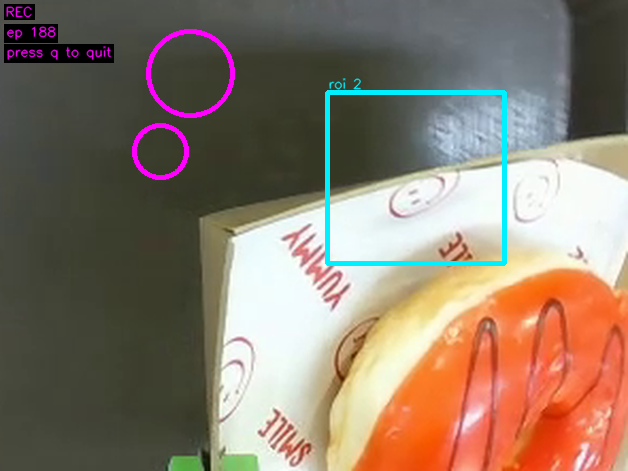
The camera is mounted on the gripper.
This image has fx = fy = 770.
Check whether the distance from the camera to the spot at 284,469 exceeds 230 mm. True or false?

False

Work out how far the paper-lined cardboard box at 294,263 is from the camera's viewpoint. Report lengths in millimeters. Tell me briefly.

Close to 139 mm.

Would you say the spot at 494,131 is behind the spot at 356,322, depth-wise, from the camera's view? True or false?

True

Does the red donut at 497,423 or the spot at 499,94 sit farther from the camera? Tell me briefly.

My answer is the spot at 499,94.

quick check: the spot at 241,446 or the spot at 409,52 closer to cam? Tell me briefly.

The spot at 241,446, it seems.

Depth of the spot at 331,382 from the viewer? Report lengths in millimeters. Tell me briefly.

It's roughly 155 mm from the lens.

